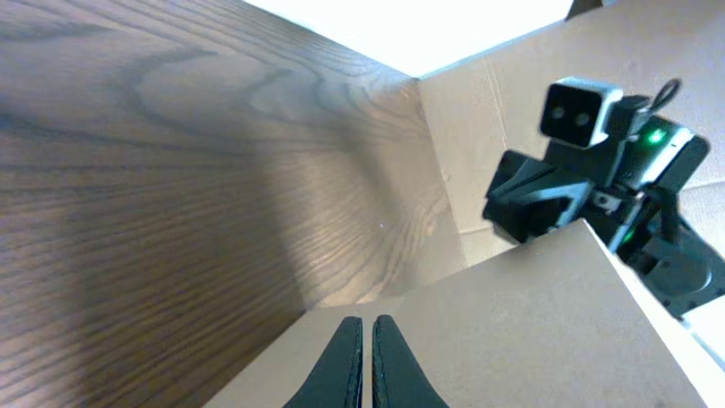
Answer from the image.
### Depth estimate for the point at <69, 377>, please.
170mm

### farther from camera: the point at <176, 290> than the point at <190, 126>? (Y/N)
N

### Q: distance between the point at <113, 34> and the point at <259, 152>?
135mm

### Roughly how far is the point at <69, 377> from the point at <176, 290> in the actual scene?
67mm

